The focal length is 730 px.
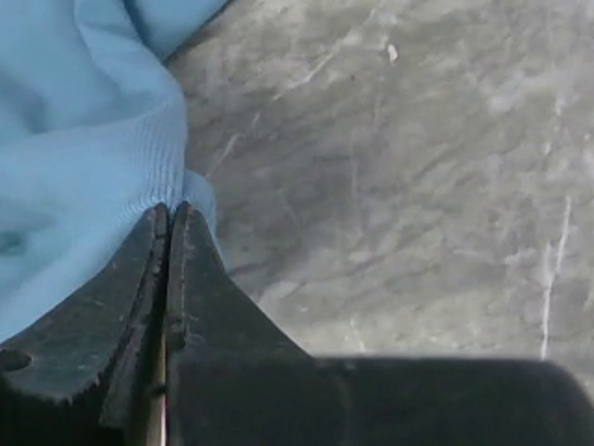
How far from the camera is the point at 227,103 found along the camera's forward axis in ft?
1.161

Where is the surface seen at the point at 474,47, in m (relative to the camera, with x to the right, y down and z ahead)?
(0.081, -0.081, 0.340)

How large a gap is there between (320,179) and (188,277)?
0.247m

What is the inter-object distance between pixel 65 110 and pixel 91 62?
26 millimetres

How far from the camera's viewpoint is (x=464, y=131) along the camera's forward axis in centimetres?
34.1

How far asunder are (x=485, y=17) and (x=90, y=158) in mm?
200

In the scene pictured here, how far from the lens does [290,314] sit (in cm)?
35.0

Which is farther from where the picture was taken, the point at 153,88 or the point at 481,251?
the point at 481,251

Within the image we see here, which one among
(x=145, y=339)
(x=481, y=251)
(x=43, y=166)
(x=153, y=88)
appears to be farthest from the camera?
(x=481, y=251)

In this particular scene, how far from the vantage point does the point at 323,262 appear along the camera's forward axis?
13.70 inches

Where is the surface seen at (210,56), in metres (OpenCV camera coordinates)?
(-0.043, -0.083, 0.355)

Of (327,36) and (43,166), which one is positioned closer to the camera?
(43,166)

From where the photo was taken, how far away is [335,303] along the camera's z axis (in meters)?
0.347

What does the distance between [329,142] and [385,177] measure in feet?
0.100

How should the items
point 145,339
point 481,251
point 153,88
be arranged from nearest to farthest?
point 145,339
point 153,88
point 481,251

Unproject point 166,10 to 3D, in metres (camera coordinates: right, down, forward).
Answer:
(-0.063, -0.102, 0.338)

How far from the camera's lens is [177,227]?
13.0cm

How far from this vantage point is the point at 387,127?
13.57 inches

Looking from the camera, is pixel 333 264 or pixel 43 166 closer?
pixel 43 166

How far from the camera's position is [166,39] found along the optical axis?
1.126ft

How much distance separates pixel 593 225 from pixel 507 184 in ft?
0.126

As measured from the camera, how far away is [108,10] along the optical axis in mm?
327

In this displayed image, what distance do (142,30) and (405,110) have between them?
0.131 meters
